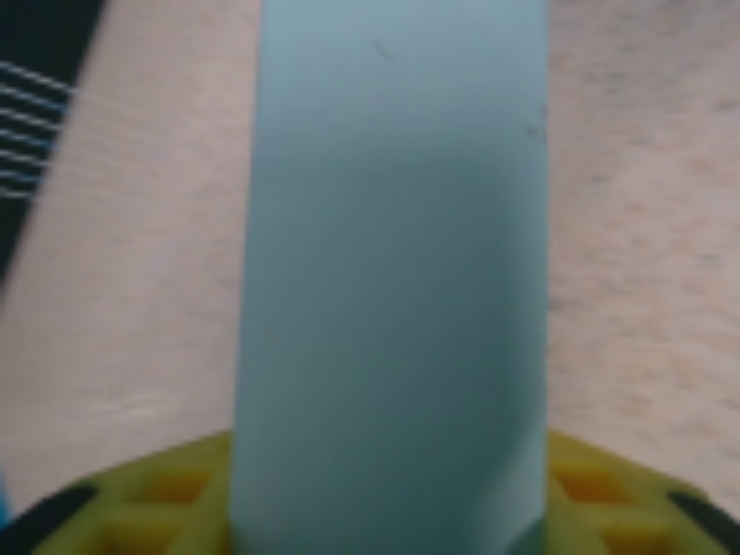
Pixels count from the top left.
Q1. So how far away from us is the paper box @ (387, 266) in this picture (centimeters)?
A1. approx. 5.9 centimeters

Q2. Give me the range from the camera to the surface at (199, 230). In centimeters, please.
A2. approx. 28.2 centimeters

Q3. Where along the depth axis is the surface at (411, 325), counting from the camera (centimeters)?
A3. approx. 5.8 centimeters

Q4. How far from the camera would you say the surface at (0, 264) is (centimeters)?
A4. approx. 44.3 centimeters

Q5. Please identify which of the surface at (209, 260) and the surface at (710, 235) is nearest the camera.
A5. the surface at (710, 235)

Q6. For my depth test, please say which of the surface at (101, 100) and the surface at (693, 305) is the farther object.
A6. the surface at (101, 100)

